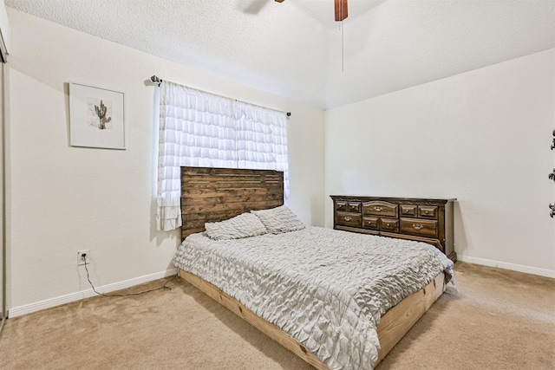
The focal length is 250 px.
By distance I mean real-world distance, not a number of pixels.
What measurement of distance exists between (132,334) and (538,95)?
4.31 meters

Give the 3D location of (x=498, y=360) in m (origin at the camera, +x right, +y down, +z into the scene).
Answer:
(1.22, 0.97, 1.40)

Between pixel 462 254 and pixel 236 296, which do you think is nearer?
pixel 236 296

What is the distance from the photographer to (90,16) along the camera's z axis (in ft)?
6.91

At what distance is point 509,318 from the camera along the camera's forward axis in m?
1.82

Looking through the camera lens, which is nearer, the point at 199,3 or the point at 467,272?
the point at 199,3

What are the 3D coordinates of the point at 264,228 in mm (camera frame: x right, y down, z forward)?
(-143, 493, 2879)

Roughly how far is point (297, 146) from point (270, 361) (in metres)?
3.19

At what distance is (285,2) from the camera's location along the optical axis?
2.37 metres

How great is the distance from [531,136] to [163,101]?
12.9ft

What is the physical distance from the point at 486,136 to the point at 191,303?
3.65 metres

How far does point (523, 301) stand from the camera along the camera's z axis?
2074 mm

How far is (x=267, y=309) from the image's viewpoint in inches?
63.7

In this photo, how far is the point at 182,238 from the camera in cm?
278

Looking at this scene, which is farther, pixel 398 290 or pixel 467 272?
pixel 467 272

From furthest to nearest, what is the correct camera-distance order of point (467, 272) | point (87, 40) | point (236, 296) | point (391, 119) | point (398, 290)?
1. point (391, 119)
2. point (467, 272)
3. point (87, 40)
4. point (236, 296)
5. point (398, 290)

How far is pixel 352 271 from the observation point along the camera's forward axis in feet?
5.12

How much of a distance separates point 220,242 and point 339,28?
2.65 m

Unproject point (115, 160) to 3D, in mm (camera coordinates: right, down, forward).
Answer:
(-1535, -230, 2402)

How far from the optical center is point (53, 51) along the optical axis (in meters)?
2.11

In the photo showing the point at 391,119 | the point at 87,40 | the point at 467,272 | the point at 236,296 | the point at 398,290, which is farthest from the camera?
the point at 391,119

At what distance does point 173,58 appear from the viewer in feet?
9.00

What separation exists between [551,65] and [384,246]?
262 centimetres
